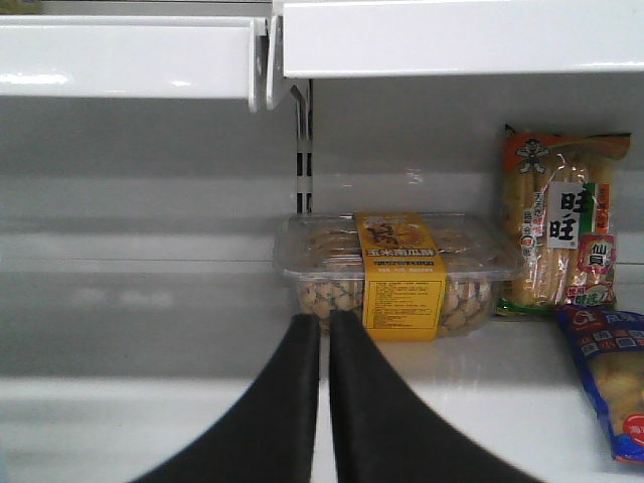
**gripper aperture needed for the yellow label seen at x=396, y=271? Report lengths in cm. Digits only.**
7.4

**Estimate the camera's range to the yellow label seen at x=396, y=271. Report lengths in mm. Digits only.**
452

